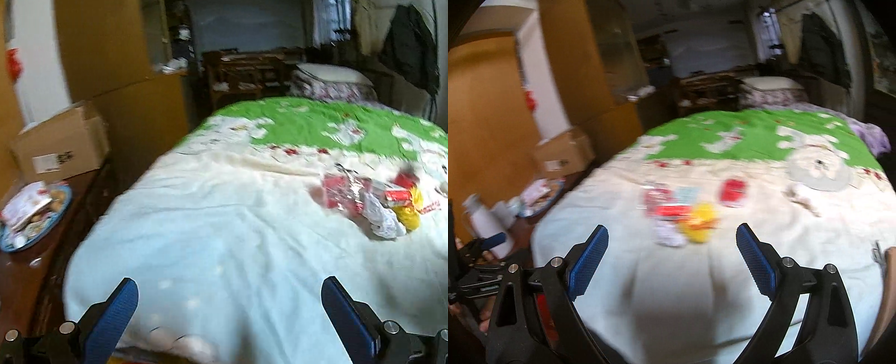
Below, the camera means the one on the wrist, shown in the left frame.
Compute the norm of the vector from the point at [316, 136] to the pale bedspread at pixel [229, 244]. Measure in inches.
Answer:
14.7
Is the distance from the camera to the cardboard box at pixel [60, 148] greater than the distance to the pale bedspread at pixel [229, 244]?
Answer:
Yes
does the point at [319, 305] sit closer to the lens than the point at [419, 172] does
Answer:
Yes
